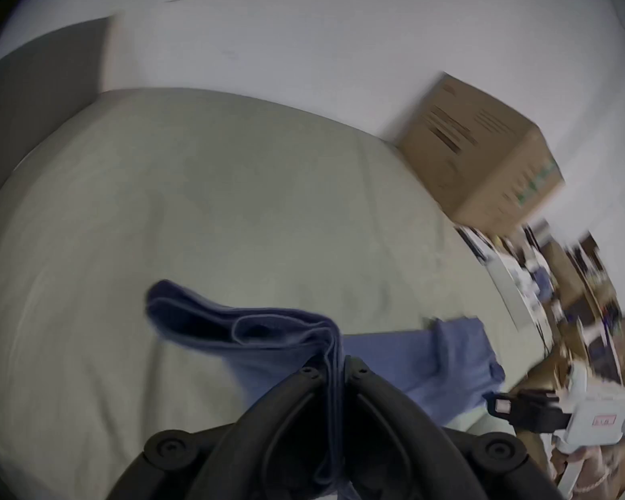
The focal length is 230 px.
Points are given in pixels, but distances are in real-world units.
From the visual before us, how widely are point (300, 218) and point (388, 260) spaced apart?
200mm

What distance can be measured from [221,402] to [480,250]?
0.847 m

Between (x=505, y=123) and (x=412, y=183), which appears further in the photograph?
(x=412, y=183)

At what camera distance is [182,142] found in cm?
48.0

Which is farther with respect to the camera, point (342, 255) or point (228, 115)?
point (228, 115)

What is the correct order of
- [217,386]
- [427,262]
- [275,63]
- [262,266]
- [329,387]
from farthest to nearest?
[275,63] → [427,262] → [262,266] → [217,386] → [329,387]

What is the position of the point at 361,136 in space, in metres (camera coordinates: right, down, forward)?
(0.216, -0.532, 0.963)

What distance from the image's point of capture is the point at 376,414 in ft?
0.186

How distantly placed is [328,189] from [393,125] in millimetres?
783

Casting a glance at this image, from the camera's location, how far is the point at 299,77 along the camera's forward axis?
0.792 metres

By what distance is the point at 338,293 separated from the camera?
35.9 cm

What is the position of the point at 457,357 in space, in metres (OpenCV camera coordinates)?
(0.261, 0.196, 0.326)

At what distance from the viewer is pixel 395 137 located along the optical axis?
1071mm

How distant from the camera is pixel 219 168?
0.457 m

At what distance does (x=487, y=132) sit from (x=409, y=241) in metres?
0.564

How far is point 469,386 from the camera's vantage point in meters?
0.287

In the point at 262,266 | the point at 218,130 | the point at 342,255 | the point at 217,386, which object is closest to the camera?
the point at 217,386

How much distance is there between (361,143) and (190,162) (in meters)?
0.695

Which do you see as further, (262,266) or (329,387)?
(262,266)

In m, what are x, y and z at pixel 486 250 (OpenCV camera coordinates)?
(0.644, -0.005, 0.684)

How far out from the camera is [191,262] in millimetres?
304

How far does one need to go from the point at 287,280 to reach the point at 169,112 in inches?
27.35

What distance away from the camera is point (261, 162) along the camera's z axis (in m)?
0.520
